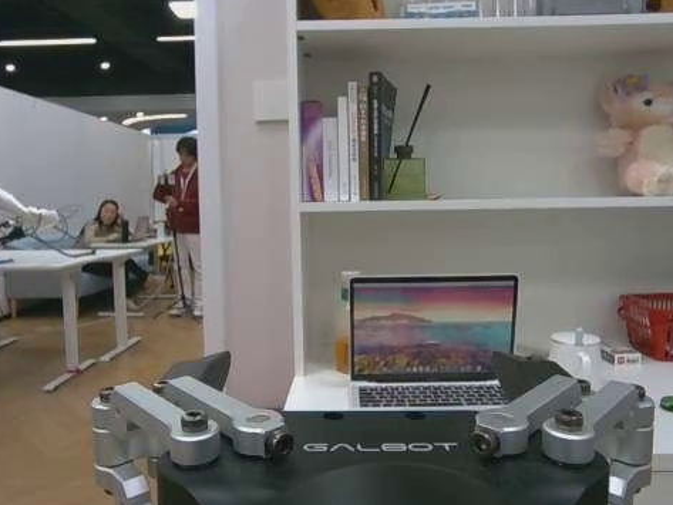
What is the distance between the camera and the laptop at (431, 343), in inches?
40.1
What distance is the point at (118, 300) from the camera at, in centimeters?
406.6
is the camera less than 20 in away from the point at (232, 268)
No.
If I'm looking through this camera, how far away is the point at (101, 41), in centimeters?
617.2
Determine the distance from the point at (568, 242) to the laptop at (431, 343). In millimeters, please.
507
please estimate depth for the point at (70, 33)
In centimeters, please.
593.8
